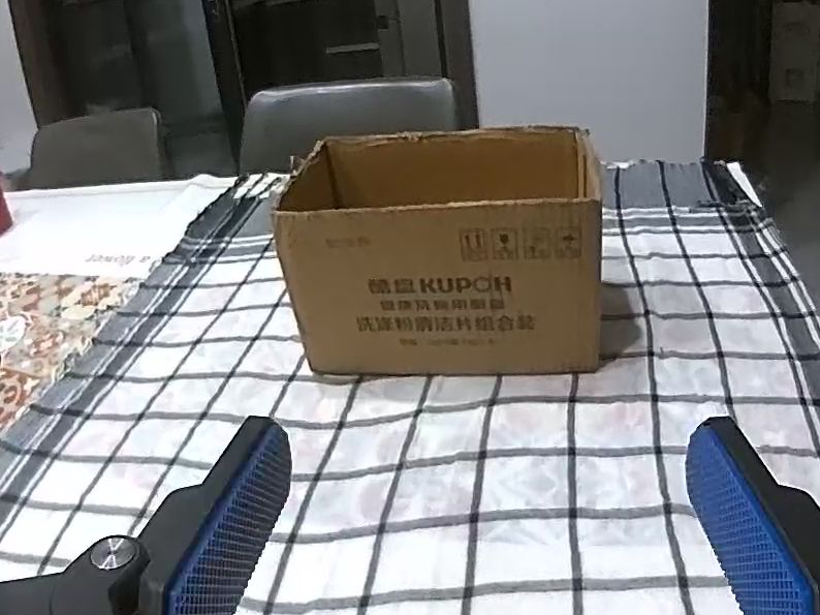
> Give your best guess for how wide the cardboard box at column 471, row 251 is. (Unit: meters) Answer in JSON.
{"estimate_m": 0.228}
